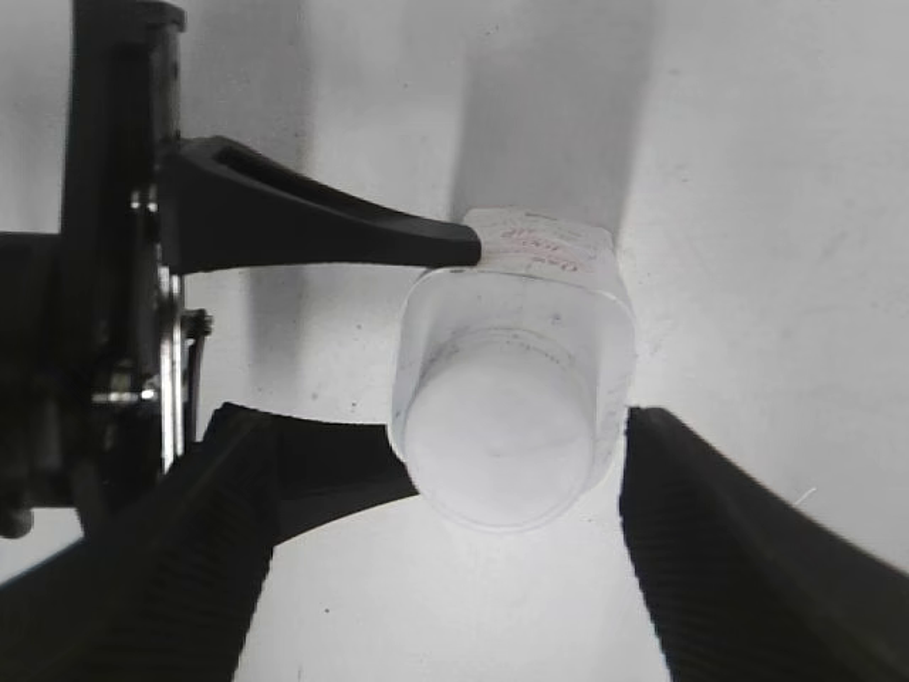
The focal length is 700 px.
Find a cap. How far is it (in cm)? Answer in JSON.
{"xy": [496, 419], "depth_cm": 13.3}
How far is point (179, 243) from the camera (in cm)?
14.0
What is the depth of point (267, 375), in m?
0.282
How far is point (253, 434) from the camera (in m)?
0.107
